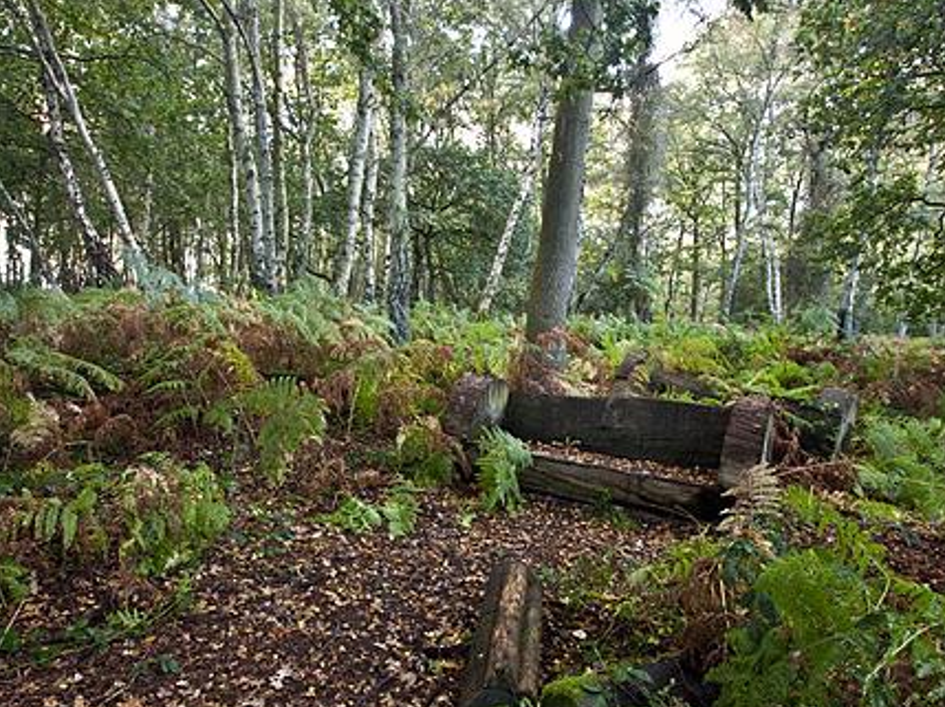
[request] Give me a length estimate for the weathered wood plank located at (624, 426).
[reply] ~1.50 m
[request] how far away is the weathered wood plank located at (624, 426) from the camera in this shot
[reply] ~4.54 m
